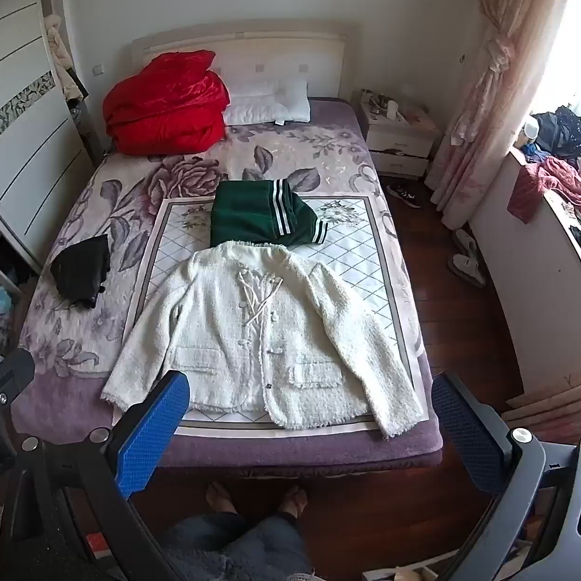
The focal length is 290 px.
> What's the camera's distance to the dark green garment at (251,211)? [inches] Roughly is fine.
37 in
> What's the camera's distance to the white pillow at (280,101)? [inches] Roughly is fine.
55 in
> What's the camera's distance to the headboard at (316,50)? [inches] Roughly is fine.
53 in
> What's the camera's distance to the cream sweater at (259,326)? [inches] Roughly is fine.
31 in
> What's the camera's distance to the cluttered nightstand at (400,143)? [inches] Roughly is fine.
66 in
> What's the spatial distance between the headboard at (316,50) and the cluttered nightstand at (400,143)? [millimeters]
838 mm
